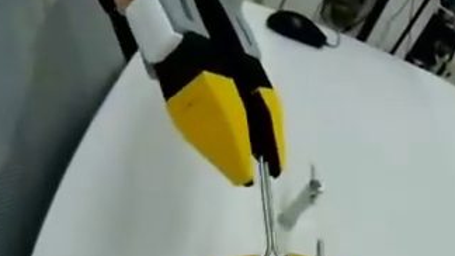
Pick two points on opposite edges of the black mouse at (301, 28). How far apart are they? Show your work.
Real size ~ 10.7 cm
Opposite edges: (269, 17), (326, 37)
Size in the image = sqrt((326 - 269)**2 + (37 - 17)**2) = 60 px
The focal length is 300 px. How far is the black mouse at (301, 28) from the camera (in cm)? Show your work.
Depth = focal length * real size / size in the image = 300 * 10.7 / 60 = 53.5 cm
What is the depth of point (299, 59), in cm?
46.1
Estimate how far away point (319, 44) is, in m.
0.506
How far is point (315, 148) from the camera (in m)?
0.340
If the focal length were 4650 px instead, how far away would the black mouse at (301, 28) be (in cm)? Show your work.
Depth = focal length * real size / size in the image = 4650 * 10.7 / 60 = 829.2 cm
